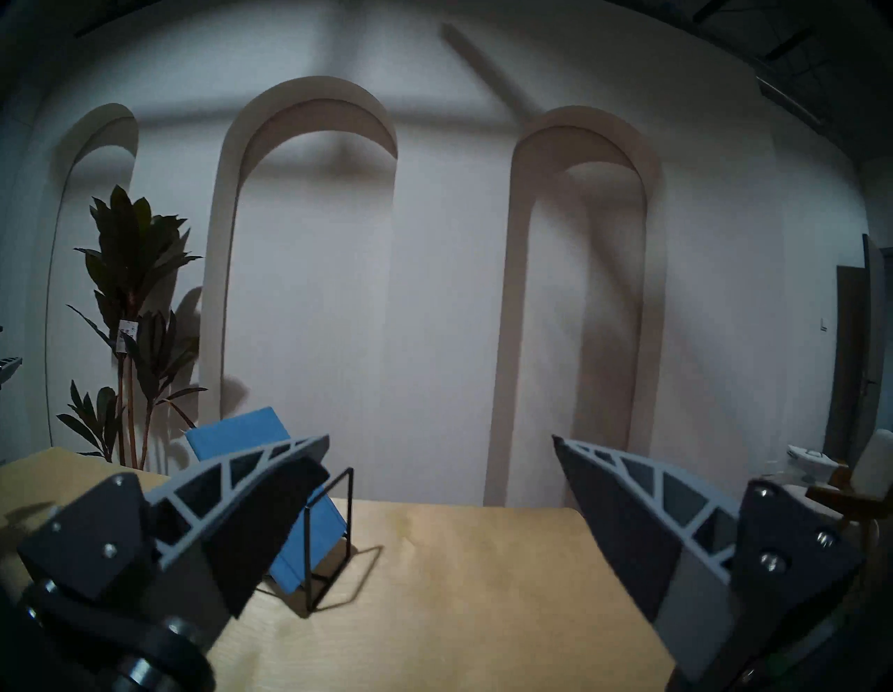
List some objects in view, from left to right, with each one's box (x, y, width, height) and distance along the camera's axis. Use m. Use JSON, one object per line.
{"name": "green potted plant", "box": [68, 186, 132, 282], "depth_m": 1.094}
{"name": "blue book", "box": [186, 407, 160, 187], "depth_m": 0.444}

